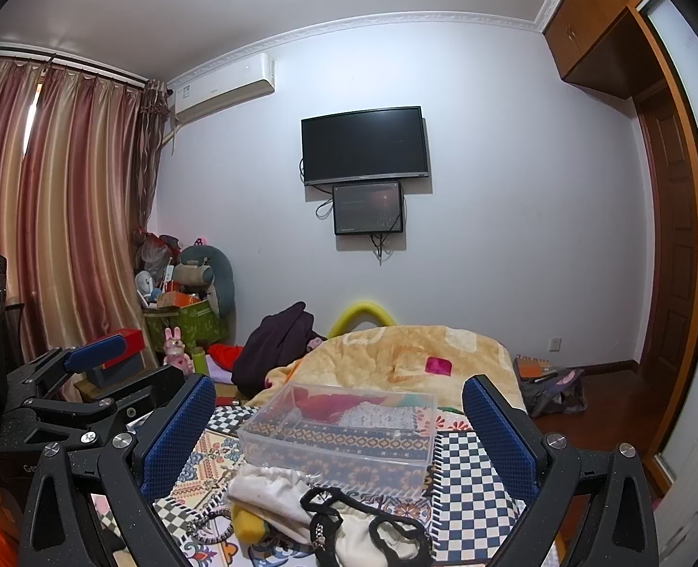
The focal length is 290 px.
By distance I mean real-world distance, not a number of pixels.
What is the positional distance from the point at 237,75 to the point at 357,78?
82.2 centimetres

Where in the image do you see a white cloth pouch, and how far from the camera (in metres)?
(274, 497), 0.235 metres

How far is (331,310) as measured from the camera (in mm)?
1832

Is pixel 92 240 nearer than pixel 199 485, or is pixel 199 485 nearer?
pixel 199 485

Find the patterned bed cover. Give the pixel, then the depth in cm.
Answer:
(476,481), 30.0 cm

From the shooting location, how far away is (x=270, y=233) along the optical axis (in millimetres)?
1836

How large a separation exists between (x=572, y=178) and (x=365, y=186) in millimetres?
1331

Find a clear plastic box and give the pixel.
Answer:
(340, 438)

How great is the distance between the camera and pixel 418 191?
63.44 inches

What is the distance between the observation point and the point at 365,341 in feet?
3.31

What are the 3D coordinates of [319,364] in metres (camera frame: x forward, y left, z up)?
(0.956, 0.098, -0.270)

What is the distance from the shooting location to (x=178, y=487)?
29.5 cm

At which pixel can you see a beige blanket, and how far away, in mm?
(416,357), 904 mm

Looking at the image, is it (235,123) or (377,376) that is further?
(235,123)

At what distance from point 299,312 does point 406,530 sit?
1083mm

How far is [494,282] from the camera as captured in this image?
62.94 inches

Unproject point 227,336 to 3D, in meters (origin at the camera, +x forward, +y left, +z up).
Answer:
(1.997, 0.883, -0.384)

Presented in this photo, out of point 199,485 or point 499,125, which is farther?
point 499,125

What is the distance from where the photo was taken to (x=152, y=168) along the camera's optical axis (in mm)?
1815

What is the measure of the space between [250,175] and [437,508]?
6.500 ft

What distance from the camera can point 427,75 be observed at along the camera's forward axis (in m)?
1.47
